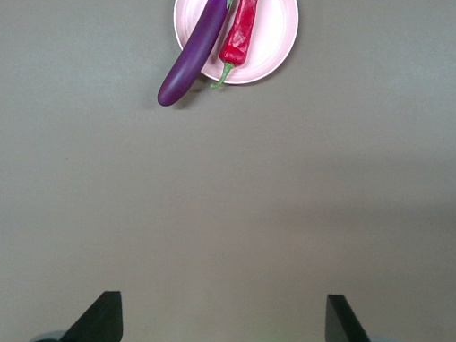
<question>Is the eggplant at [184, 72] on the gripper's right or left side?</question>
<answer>left</answer>
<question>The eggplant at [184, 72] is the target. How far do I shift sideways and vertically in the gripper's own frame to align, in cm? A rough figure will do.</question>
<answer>left by 8; up by 20</answer>
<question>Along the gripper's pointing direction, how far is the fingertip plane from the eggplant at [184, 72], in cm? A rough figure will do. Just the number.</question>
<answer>38</answer>
